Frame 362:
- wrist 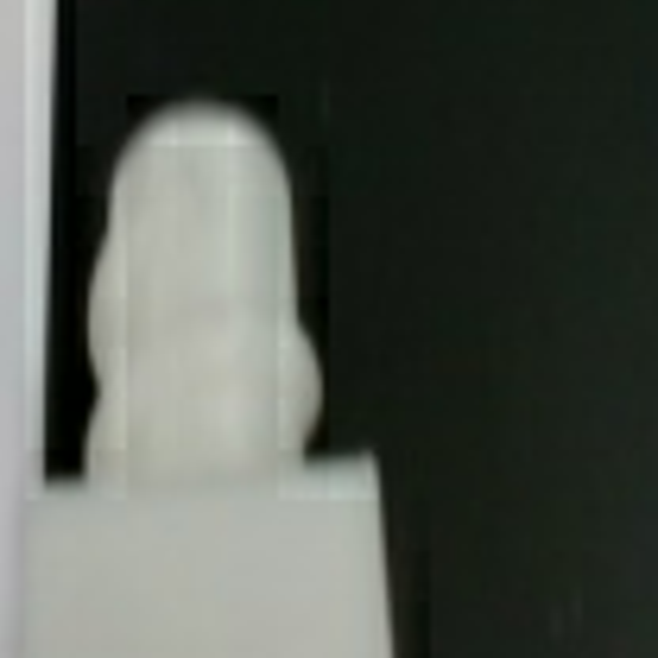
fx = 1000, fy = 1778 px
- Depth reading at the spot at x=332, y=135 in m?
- Depth: 0.135 metres.
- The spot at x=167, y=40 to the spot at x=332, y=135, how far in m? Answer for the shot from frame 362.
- The distance is about 0.024 metres.
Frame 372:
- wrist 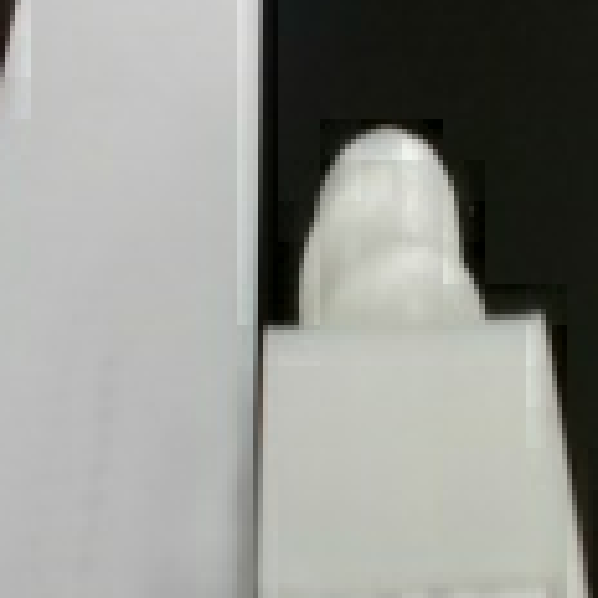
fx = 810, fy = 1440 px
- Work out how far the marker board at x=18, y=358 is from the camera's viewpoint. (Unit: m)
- Maybe 0.133 metres.
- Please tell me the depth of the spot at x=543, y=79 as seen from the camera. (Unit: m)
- It's roughly 0.153 metres from the lens.
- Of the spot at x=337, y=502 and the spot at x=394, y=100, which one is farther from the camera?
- The spot at x=394, y=100, by depth.
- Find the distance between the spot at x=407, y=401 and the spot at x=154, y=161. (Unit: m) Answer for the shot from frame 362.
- Somewhere around 0.038 metres.
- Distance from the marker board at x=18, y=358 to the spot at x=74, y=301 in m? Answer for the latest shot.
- Approximately 0.010 metres.
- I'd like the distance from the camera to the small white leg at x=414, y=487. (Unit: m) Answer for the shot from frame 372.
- The depth is 0.073 metres.
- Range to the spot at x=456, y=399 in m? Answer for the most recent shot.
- I'd estimate 0.076 metres.
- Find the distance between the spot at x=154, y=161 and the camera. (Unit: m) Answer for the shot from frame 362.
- I'd say 0.102 metres.
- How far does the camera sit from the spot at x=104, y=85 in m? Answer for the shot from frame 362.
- Around 0.134 metres.
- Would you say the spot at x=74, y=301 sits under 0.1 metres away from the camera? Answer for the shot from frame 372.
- No.
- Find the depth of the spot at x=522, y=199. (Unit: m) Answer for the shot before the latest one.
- The depth is 0.134 metres.
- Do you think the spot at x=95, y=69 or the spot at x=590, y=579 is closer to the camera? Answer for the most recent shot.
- The spot at x=590, y=579, I think.
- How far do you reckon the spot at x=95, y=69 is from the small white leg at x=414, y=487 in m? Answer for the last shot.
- Approximately 0.109 metres.
